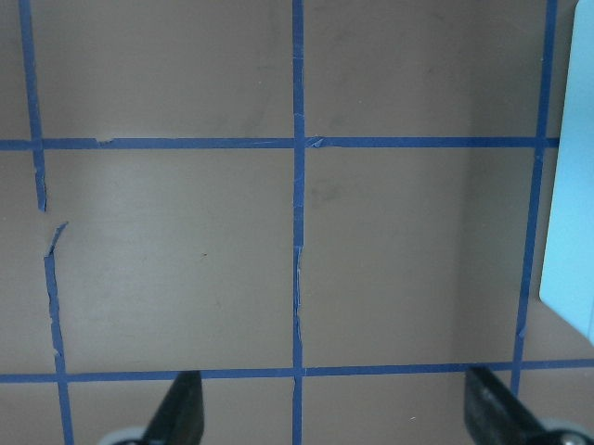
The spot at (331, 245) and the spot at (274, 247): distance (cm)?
6 centimetres
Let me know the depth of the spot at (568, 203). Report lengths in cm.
40 centimetres
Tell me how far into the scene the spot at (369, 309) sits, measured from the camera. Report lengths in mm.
450 millimetres
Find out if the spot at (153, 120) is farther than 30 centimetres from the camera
Yes
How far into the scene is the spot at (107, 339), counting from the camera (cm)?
44 centimetres
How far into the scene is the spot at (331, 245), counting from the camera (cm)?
43 centimetres
